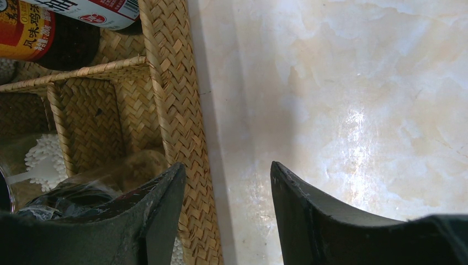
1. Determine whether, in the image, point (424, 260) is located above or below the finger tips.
Below
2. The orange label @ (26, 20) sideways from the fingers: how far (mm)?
Left 128 mm
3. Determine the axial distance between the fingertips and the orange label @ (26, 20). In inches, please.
Approx. 2.8 in
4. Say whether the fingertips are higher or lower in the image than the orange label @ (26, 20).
Lower
